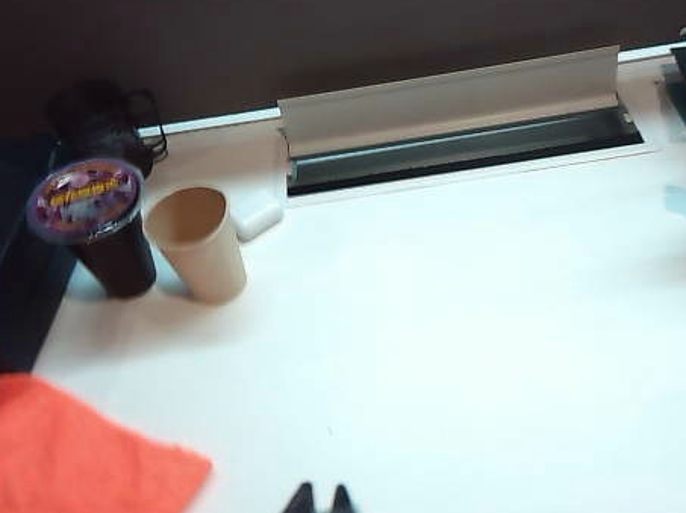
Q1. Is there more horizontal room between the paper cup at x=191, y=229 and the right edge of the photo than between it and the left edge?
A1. Yes.

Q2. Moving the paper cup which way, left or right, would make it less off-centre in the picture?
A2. Right.

